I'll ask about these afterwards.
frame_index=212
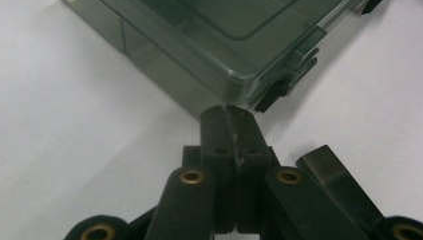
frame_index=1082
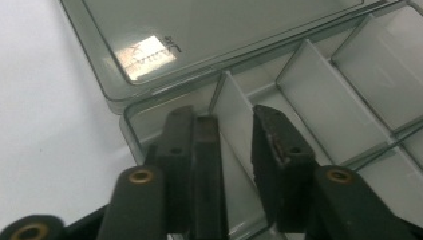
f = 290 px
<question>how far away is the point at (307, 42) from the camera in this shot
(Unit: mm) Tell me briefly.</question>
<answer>Measured from the camera, the point at (307, 42) is 147mm away.</answer>
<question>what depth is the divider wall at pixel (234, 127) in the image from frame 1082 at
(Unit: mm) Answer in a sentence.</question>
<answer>The divider wall at pixel (234, 127) in the image from frame 1082 appears at a camera distance of 143mm.</answer>
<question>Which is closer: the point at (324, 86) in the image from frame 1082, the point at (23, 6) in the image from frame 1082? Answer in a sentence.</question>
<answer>Between the point at (324, 86) in the image from frame 1082 and the point at (23, 6) in the image from frame 1082, the lens is nearest to the point at (324, 86) in the image from frame 1082.</answer>
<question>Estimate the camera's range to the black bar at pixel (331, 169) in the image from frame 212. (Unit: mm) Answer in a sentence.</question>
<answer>The camera sees the black bar at pixel (331, 169) in the image from frame 212 at a depth of 126mm.</answer>
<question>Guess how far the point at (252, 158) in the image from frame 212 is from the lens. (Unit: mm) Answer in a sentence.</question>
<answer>Seen from the camera, the point at (252, 158) in the image from frame 212 lies at a depth of 76mm.</answer>
